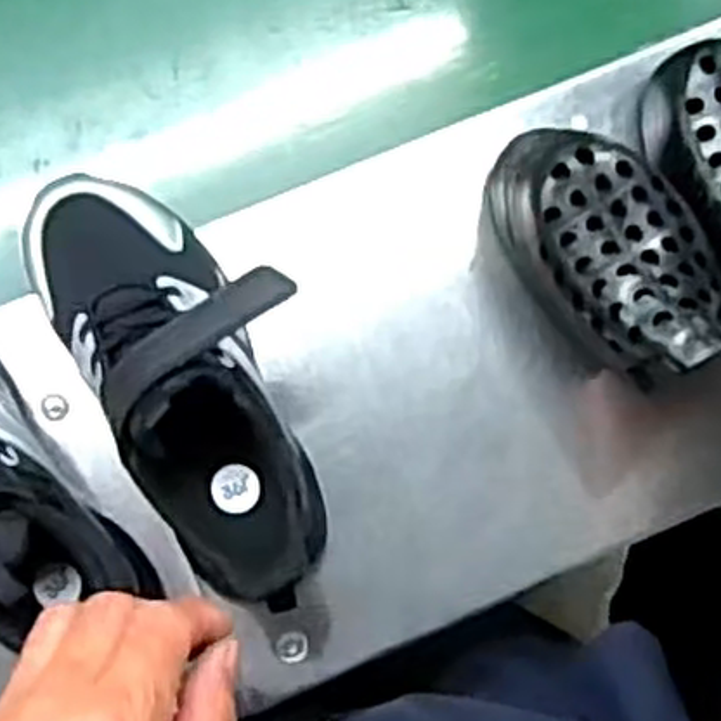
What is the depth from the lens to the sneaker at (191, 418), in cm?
52.4
